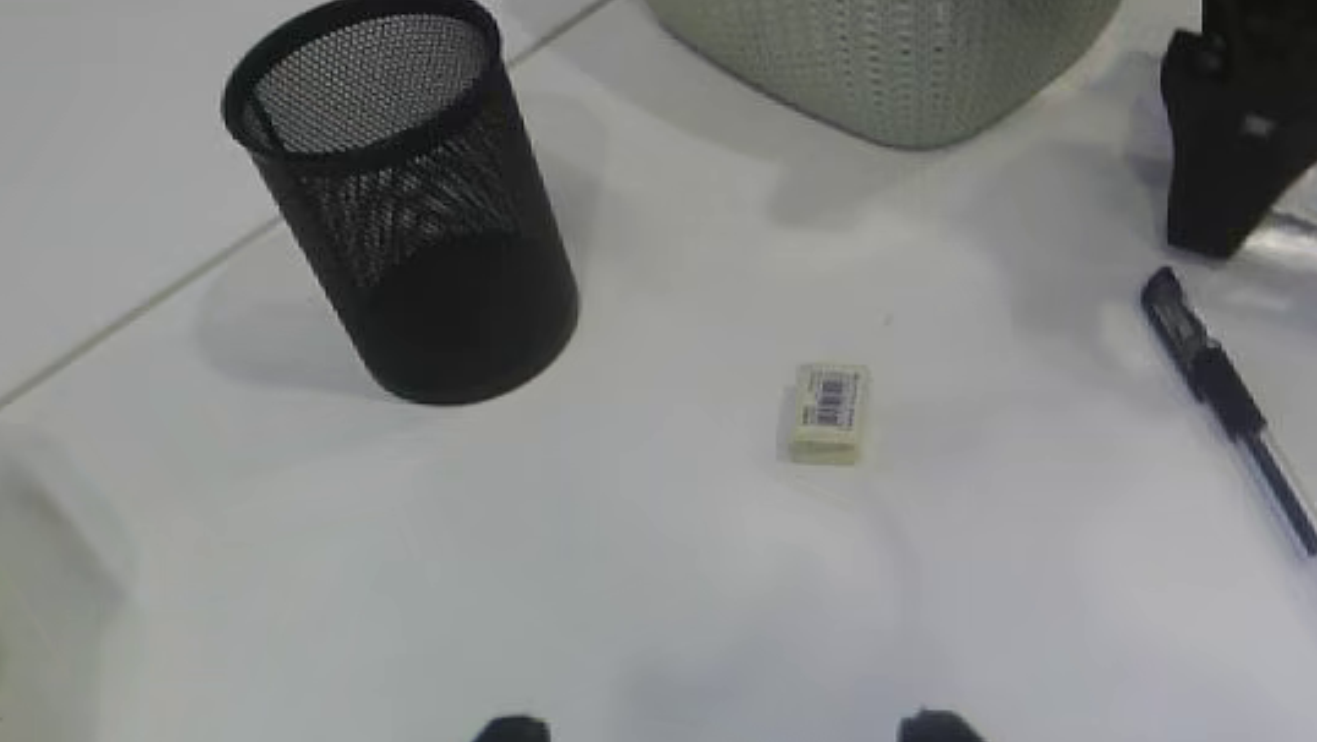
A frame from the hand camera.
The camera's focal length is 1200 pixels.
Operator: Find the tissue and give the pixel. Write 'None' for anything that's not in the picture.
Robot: None
Operator: Locate a pen holder and estimate the distance from the camera (millimeters). Write 'None' for anything that's not in the picture.
Robot: (402,192), 343 mm
